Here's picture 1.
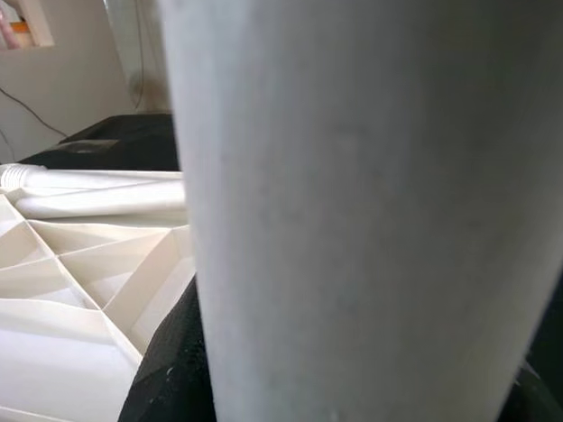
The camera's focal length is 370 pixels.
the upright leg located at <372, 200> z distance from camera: 4.7 cm
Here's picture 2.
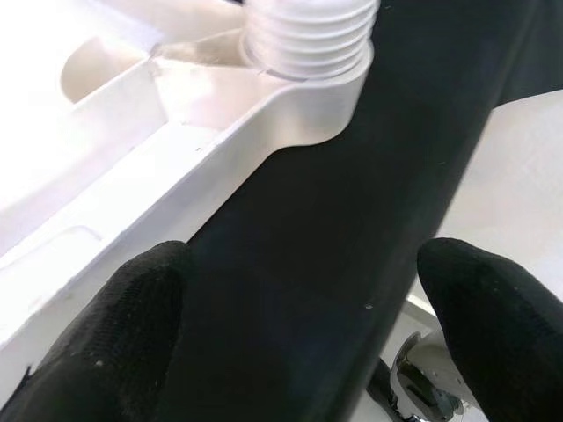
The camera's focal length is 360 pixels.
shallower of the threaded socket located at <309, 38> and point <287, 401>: point <287, 401>
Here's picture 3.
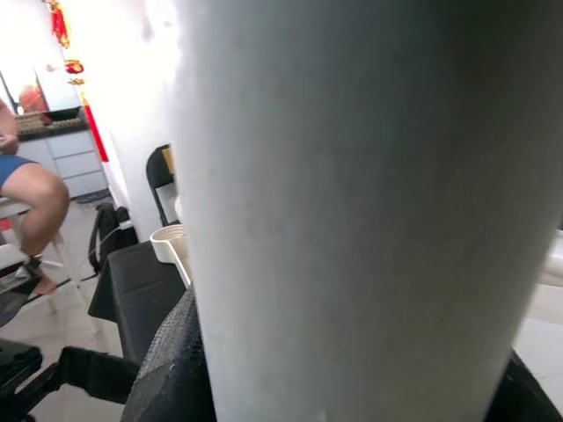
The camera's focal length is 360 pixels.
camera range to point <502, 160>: 4.3 cm
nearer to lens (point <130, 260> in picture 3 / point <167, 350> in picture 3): point <167, 350> in picture 3
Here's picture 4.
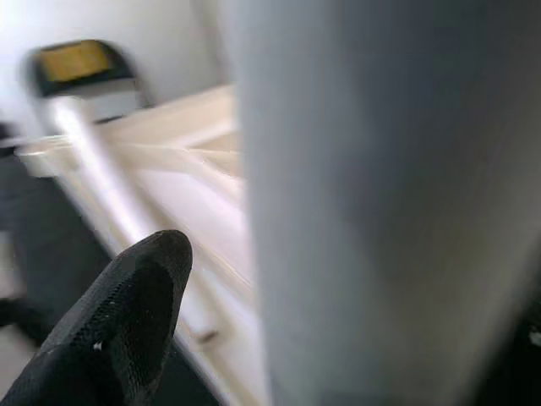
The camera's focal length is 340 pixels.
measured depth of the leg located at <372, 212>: 5.6 cm
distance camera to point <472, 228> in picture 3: 4.5 cm
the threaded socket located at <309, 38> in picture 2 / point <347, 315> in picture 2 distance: 11.4 cm
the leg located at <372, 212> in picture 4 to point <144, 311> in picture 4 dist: 4.9 cm
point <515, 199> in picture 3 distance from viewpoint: 4.5 cm
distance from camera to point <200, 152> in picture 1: 5.5 cm
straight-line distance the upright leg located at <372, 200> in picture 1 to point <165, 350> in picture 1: 4.6 cm
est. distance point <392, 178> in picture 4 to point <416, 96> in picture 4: 2.4 cm
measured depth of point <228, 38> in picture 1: 4.5 cm
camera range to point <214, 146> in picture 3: 4.8 cm
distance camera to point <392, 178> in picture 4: 5.4 cm
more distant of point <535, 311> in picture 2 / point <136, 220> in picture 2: point <136, 220> in picture 2
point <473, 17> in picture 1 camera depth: 3.7 cm
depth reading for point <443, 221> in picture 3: 4.5 cm
